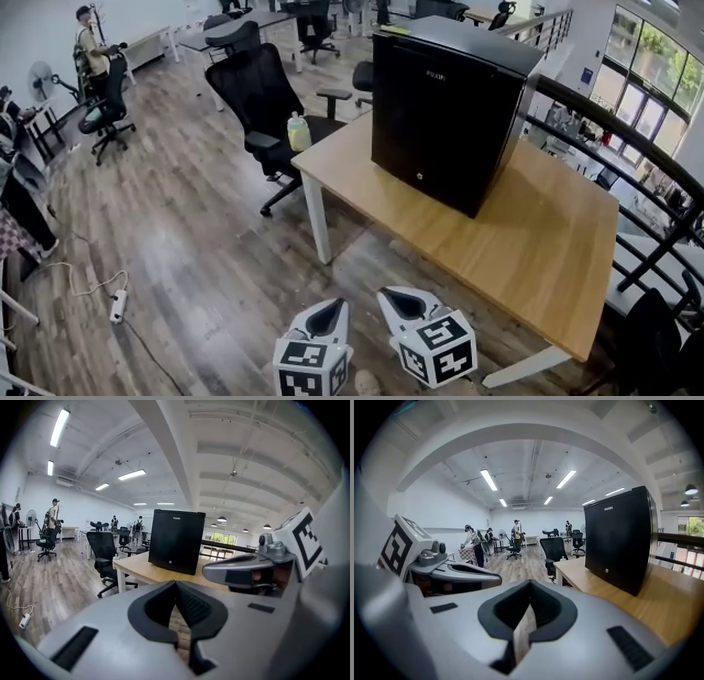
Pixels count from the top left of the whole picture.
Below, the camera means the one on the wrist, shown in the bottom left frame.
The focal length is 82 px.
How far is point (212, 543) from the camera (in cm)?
124.4
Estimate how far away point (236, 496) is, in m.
3.71
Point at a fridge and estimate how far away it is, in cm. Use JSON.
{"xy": [176, 539], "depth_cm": 63.6}
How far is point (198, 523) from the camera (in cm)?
59.5
